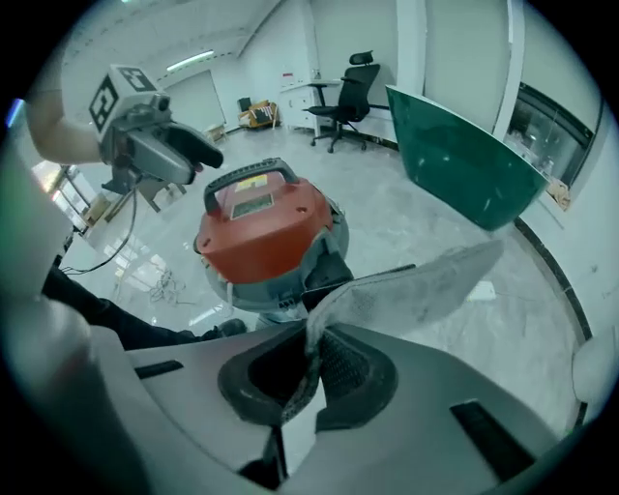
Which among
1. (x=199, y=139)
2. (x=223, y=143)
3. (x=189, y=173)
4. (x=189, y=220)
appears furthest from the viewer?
(x=223, y=143)

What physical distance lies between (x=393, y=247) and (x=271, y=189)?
24.37 inches

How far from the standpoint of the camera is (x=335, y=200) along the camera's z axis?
2.889 feet

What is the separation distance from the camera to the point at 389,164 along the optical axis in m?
1.158

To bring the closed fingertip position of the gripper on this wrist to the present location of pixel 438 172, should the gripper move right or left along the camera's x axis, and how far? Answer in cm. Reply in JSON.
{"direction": "right", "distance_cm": 83.3}

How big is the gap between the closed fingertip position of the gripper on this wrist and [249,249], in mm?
95

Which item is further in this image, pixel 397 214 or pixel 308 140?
pixel 308 140

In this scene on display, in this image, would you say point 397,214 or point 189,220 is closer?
point 397,214

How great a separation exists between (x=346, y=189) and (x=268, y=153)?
1.335m

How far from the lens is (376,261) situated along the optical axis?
60.0cm

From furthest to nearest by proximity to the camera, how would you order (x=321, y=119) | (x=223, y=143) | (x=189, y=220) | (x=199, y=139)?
(x=223, y=143) → (x=321, y=119) → (x=189, y=220) → (x=199, y=139)

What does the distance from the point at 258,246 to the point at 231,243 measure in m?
0.031

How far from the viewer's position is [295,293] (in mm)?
211

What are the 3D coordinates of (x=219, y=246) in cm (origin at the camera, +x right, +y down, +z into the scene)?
(-10.6, -0.2, 15.1)

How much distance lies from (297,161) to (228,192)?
133.3cm

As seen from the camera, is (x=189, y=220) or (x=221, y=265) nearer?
(x=221, y=265)

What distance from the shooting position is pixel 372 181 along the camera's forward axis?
38.90 inches

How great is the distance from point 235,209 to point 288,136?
263.0cm

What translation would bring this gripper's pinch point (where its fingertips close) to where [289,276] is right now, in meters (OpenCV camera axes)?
(-0.023, -0.014, 0.087)

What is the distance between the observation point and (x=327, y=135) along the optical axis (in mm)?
1508

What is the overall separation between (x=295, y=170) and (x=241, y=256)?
4.123ft

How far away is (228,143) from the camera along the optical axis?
2657mm

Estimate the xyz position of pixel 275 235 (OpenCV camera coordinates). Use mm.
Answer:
(-40, -13, 156)

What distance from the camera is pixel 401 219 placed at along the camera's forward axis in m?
0.732

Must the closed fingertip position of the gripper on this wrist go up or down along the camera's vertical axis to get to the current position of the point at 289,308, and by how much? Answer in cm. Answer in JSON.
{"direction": "down", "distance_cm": 4.1}

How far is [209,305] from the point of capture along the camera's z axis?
21.41 inches

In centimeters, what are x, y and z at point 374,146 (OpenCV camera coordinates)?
(76.3, -123.1, 148.5)
